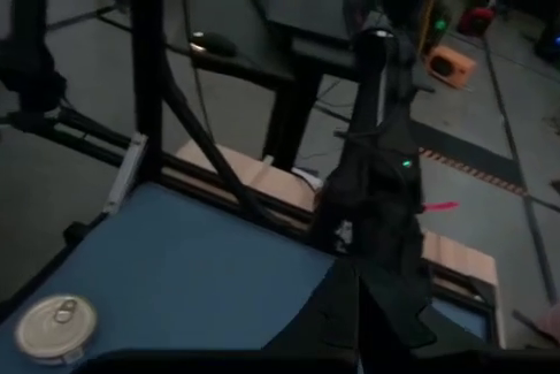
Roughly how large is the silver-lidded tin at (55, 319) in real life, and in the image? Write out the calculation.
True size: about 8.6 cm
Edges: (55, 296), (55, 364)
Apparent size = 364 - 296 = 68 px
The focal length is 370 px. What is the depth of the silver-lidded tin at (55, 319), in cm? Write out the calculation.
Distance from the camera = focal length * true size / apparent size = 370 * 8.6 / 68 = 46.8 cm
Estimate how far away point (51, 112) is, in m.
0.74
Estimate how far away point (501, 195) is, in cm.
268.9
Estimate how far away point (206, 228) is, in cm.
70.0
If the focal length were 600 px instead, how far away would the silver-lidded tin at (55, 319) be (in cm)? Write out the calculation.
Distance from the camera = focal length * true size / apparent size = 600 * 8.6 / 68 = 75.9 cm
